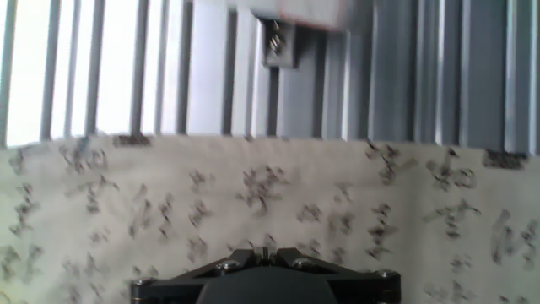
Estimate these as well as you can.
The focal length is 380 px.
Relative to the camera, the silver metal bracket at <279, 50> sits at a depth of 0.328 metres.
